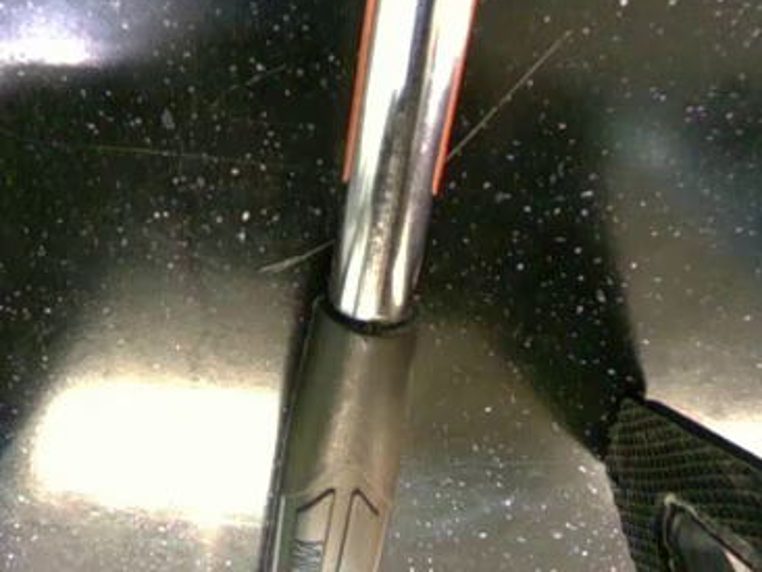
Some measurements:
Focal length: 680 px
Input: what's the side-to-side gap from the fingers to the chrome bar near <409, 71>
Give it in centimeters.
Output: Looks like 1.2 cm to the right.
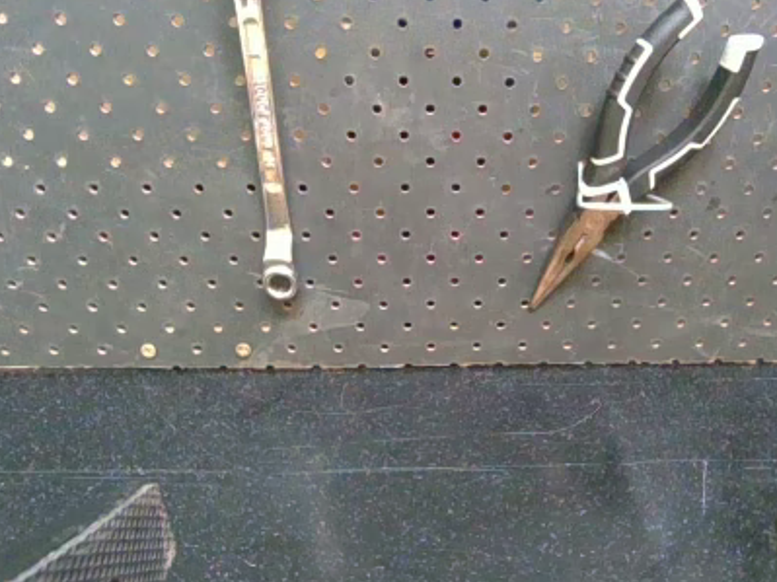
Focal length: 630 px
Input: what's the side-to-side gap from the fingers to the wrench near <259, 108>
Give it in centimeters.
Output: Looks like 10.9 cm to the left.
